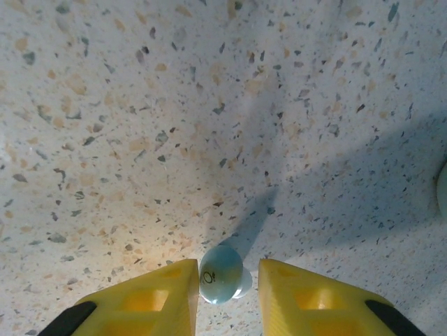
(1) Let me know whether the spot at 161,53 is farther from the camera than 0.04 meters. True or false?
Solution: true
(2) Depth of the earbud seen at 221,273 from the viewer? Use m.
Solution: Looks like 0.093 meters.
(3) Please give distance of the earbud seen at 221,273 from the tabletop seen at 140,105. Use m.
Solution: Looks like 0.061 meters.
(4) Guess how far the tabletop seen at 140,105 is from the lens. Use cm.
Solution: Looks like 6.9 centimeters.
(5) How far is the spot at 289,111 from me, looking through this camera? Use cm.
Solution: The depth is 8.6 centimeters.
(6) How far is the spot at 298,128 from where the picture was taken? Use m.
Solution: About 0.090 meters from the camera.
